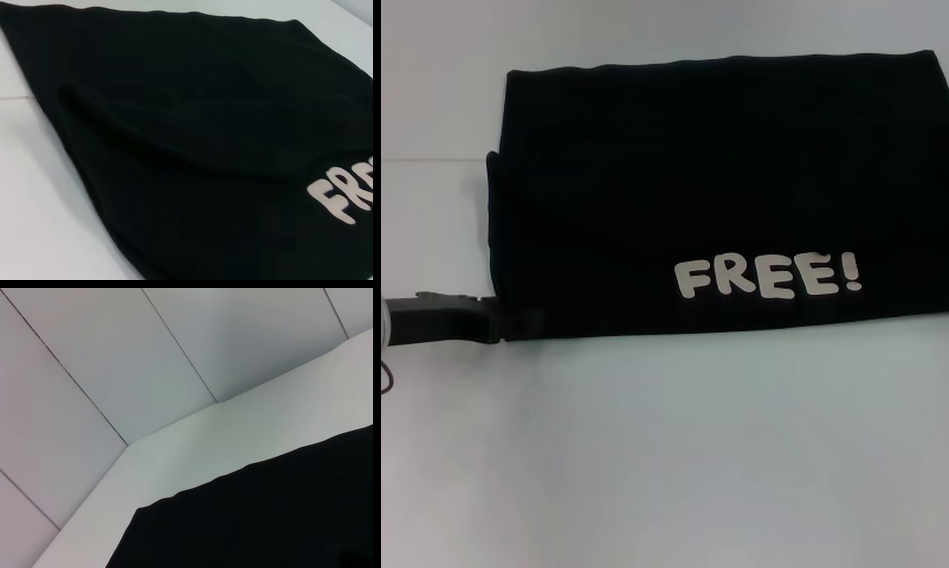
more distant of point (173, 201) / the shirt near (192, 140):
the shirt near (192, 140)
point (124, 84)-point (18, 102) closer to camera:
point (18, 102)
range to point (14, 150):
251 mm
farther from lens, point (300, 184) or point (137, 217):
point (300, 184)
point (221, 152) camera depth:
305 mm
